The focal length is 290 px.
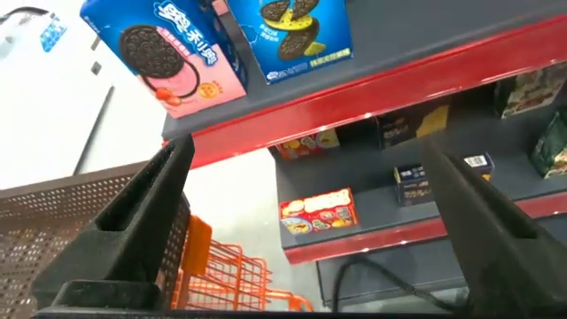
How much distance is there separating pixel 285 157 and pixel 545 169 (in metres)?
0.58

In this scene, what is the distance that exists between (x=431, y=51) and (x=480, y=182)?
0.22m

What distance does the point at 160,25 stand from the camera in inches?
9.66

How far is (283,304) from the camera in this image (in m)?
1.07

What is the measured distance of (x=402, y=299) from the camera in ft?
3.23

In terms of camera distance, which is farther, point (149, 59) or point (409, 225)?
point (409, 225)

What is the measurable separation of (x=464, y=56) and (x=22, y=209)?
2.279 feet

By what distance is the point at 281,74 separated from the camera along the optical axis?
30.3cm

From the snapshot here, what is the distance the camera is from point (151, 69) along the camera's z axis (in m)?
0.28

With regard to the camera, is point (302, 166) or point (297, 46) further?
point (302, 166)

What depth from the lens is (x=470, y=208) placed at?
8.9cm

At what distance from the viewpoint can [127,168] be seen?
43.0 cm

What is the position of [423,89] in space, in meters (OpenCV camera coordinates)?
(0.131, -0.071, 0.274)

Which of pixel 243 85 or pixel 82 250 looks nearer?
pixel 82 250

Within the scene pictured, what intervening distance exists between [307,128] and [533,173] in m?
0.59

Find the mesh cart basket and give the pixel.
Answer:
(53, 213)

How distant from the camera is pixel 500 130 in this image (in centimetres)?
68.0

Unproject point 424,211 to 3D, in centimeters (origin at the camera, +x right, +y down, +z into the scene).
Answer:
(31.3, 10.6, 65.1)
